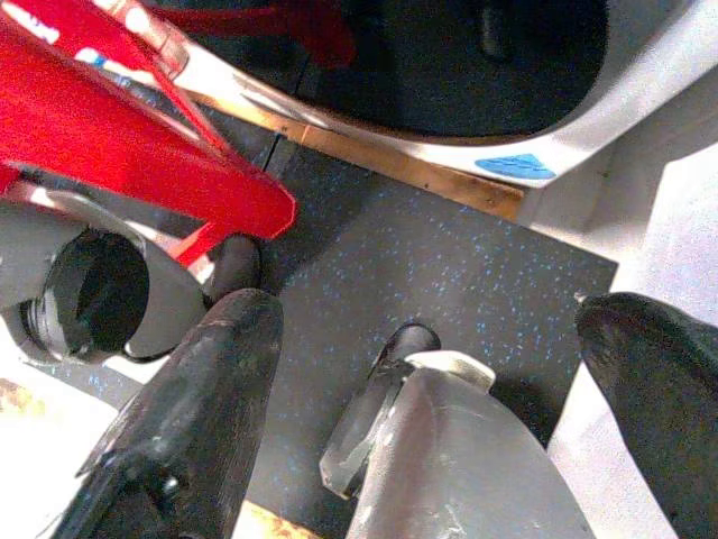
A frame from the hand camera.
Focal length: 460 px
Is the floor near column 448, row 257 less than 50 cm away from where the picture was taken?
Nope
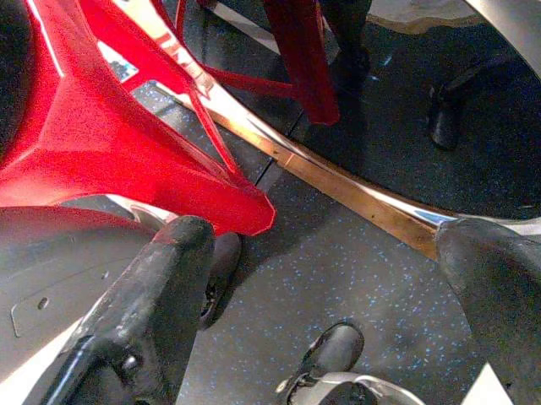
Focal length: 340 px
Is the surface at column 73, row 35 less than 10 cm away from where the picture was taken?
Nope
